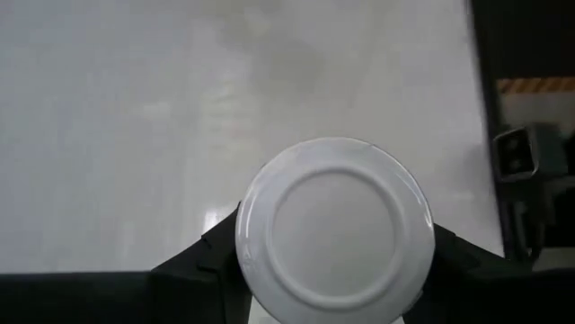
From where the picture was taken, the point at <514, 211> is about 27.7 cm away.
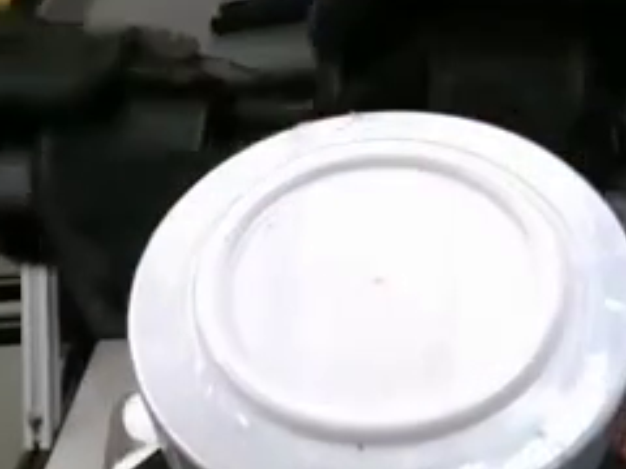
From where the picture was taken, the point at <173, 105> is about 14.5 cm away.
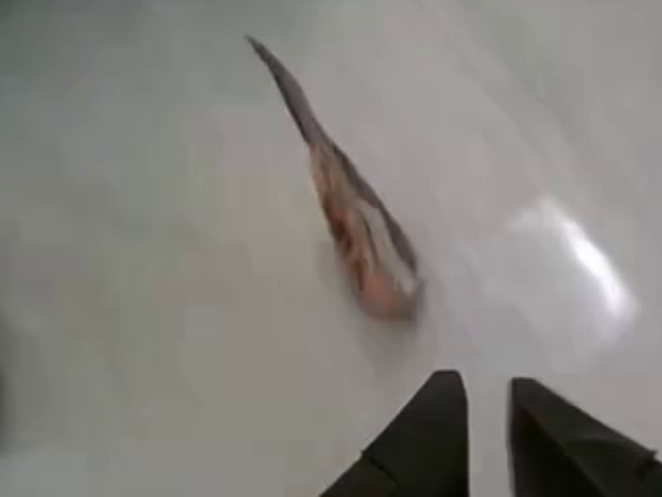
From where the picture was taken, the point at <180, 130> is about 33.6 cm away.
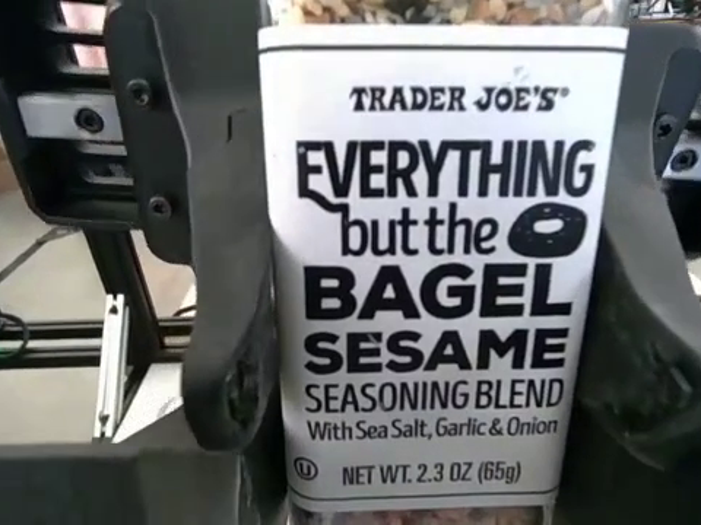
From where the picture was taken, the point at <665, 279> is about 6.0 cm away.
